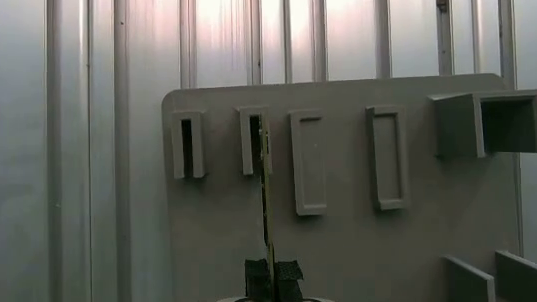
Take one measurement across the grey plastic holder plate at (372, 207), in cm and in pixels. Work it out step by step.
True size ≈ 20.6 cm
Edges: (169, 214), (515, 198)
Apparent size = √((515 − 169)² + (214 − 198)²) = 346 px
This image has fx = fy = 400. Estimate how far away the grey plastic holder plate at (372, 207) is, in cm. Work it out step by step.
Distance = focal length × true size / apparent size = 400 × 20.6 / 346 = 23.8 cm
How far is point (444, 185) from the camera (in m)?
0.234
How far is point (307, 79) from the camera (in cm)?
24.0
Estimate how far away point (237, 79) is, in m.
0.238
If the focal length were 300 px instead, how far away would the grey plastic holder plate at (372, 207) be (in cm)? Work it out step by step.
Distance = focal length × true size / apparent size = 300 × 20.6 / 346 = 17.9 cm
